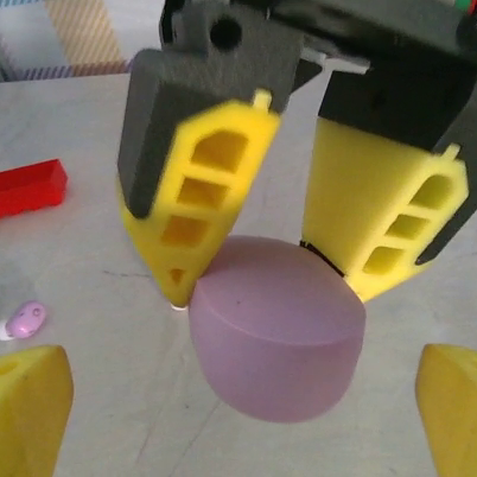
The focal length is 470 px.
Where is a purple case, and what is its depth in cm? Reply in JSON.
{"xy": [277, 343], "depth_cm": 9.9}
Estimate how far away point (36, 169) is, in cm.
35.5
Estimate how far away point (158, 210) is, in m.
0.102
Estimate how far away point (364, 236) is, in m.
0.123
